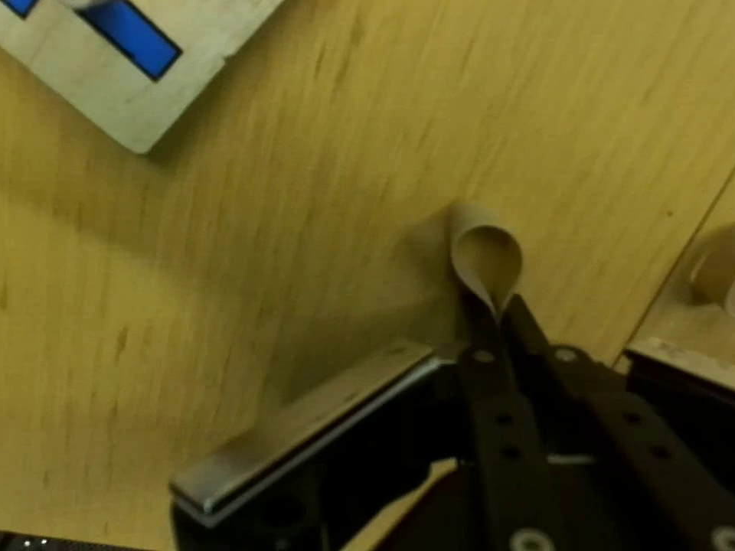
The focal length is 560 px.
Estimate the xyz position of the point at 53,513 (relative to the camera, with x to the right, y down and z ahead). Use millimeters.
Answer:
(-120, 91, 222)

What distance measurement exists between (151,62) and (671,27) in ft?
0.387

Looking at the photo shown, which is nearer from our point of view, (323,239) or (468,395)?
(468,395)

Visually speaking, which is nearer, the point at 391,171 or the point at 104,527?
the point at 391,171

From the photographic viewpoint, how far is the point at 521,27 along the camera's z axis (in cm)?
12.8

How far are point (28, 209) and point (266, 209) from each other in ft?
0.208

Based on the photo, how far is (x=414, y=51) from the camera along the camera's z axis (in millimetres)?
132

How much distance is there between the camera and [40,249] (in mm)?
162

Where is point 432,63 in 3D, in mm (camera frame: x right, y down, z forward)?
(16, -51, 133)

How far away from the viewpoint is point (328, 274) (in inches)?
6.43

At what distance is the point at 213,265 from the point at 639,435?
0.118 meters

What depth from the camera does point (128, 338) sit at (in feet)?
0.581

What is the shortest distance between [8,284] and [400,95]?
0.408 ft

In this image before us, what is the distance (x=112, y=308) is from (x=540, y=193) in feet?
0.421

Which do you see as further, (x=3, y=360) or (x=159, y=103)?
(x=3, y=360)

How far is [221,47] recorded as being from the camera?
124 millimetres

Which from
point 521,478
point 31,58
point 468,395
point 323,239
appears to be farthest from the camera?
point 323,239

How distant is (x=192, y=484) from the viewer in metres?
0.089

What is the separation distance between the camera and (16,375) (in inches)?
7.33

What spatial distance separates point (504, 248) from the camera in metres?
0.157

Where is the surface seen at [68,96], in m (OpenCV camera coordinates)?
(-0.067, -0.040, 0.131)

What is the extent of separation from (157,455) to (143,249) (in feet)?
0.276

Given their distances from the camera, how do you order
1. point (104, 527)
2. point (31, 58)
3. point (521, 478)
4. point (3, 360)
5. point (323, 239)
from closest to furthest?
point (521, 478), point (31, 58), point (323, 239), point (3, 360), point (104, 527)
